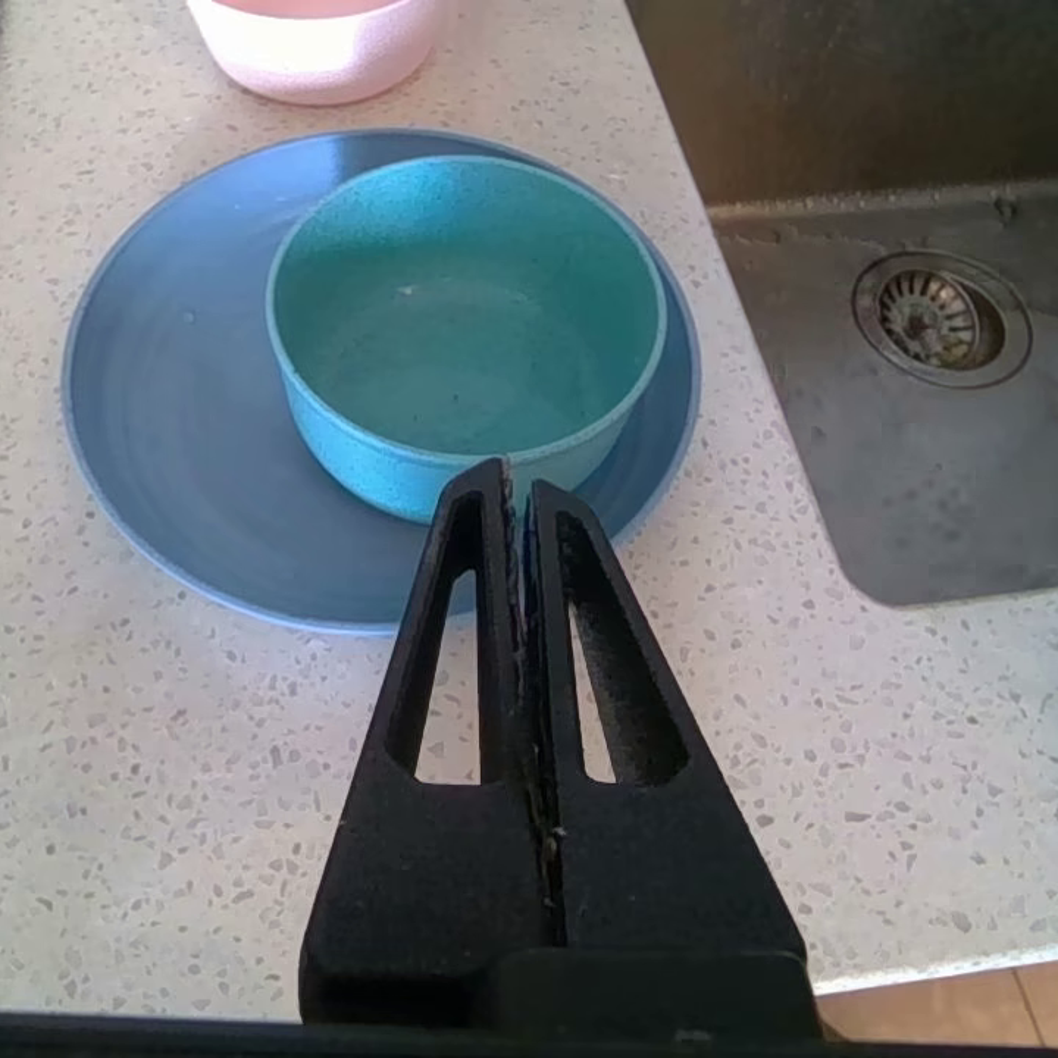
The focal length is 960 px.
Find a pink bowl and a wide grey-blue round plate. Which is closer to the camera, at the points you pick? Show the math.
Pink bowl: pixel (316, 53), depth ~ 37.2 cm
Wide grey-blue round plate: pixel (212, 487), depth ~ 28.6 cm
Depths: 28.6 < 37.2
Closer to the camera: wide grey-blue round plate
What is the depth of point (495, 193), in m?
0.303
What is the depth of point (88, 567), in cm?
28.2
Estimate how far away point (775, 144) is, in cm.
64.4
